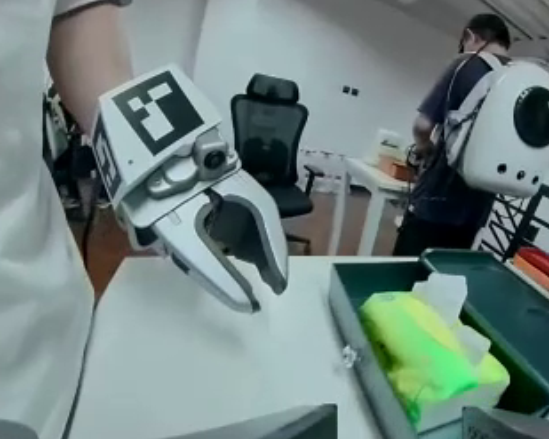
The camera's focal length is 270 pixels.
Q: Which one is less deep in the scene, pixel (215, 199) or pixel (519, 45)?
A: Pixel (215, 199).
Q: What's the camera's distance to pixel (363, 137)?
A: 3.48 m.
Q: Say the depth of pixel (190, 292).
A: 0.35 m.
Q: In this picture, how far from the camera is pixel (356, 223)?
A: 2.59 m.
